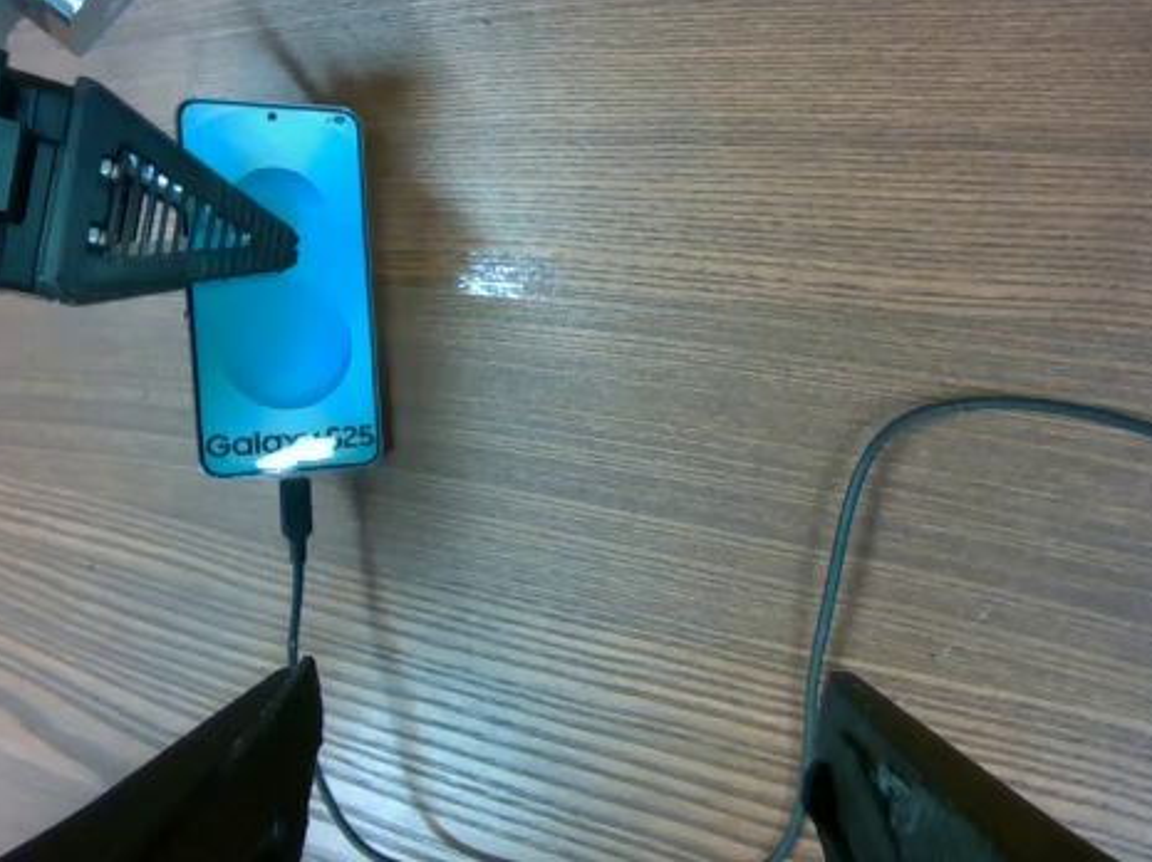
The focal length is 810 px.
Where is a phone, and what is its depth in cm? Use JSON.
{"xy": [281, 325], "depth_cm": 31.4}
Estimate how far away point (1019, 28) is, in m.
0.247
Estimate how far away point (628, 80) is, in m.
0.291
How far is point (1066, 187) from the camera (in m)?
0.243
